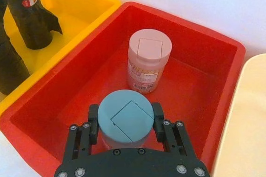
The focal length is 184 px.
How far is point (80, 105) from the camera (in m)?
0.253
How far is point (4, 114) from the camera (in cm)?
16.9
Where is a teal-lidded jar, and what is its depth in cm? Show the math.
Position in the image: (125, 117)
Endpoints: (97, 118), (153, 118)
Span in the image = 153 − 97 = 56 px
Physical span ≈ 4.5 cm
Depth = focal length × physical span ÷ span in the image = 184 × 4.5 ÷ 56 = 14.8 cm
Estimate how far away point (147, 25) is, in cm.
28.6
